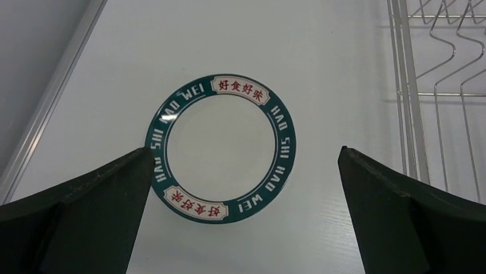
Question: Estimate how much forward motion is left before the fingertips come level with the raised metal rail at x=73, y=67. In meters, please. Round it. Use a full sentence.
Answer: Measured along the approach axis, the fingertips are short of the raised metal rail at x=73, y=67 by 0.27 meters.

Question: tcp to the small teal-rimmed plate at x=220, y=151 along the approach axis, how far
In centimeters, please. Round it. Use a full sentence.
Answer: Moving straight along its axis, the tool tip reaches the level of the small teal-rimmed plate at x=220, y=151 after 13 centimeters.

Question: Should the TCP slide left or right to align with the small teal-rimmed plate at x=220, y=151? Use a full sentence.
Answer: The small teal-rimmed plate at x=220, y=151 is positioned to the gripper's left.

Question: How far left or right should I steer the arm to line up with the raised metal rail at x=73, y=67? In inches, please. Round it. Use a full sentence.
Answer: Seen from the wrist camera, the raised metal rail at x=73, y=67 is offset from the fingertips by 10 inches to the left.

